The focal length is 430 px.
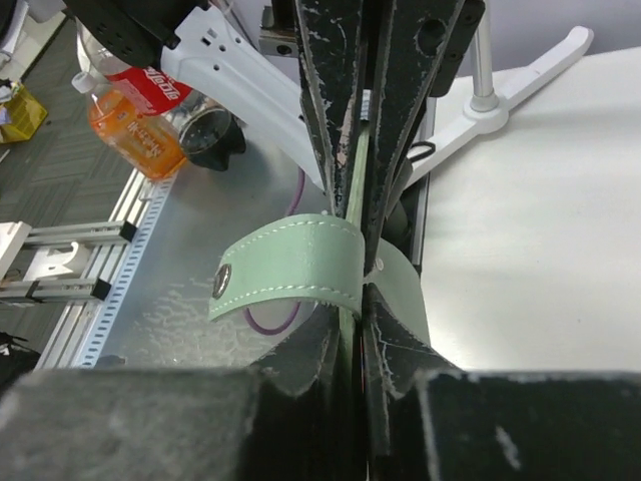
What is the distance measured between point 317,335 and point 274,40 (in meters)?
0.127

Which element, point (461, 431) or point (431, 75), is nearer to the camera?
point (461, 431)

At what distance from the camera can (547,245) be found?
46.1cm

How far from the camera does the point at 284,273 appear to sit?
0.102 m

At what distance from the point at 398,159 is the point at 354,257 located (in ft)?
0.141

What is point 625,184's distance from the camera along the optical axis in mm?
455

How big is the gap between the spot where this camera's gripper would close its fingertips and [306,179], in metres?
0.529

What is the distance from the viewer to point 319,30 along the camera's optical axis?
11.8 cm

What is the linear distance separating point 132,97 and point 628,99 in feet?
2.137

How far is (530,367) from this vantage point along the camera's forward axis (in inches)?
16.11

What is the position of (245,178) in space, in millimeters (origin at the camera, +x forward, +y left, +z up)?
(726, 121, 101)

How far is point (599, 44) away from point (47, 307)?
3.188ft

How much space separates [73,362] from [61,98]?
321.9 cm

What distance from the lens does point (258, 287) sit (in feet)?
0.343

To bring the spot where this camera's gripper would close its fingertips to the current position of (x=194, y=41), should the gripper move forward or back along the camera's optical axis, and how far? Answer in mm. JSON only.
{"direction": "forward", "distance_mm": 239}

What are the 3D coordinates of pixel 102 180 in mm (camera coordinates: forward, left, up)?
(2463, 1181, 325)

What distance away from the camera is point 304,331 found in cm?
10.0

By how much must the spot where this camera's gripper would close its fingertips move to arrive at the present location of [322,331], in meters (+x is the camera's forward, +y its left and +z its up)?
(-0.051, 0.011, -0.003)

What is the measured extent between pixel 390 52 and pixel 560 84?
0.563 metres

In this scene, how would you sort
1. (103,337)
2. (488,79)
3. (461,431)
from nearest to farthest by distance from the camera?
(461,431) < (488,79) < (103,337)

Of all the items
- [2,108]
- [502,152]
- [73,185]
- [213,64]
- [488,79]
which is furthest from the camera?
[2,108]

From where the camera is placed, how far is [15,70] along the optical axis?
3.743 meters

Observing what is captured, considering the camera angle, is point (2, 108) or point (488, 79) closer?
point (488, 79)

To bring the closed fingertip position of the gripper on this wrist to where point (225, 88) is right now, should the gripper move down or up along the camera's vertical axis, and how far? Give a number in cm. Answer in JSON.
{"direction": "up", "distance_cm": 15.5}

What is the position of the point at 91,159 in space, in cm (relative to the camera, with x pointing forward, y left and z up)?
(263.4, 132.5, 47.0)

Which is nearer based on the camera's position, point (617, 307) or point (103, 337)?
point (617, 307)

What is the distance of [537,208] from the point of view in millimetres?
487
